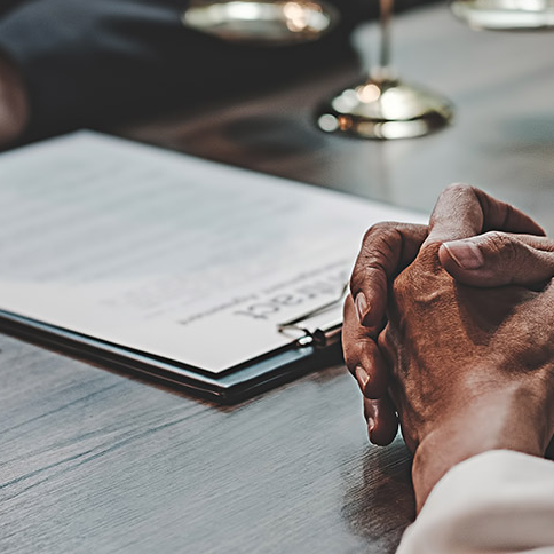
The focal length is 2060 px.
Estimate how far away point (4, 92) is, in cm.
102.9
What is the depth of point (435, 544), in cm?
55.8
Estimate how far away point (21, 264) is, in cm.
81.0
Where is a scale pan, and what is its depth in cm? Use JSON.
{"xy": [262, 18], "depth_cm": 105.2}
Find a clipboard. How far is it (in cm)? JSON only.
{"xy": [147, 274], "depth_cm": 79.2}
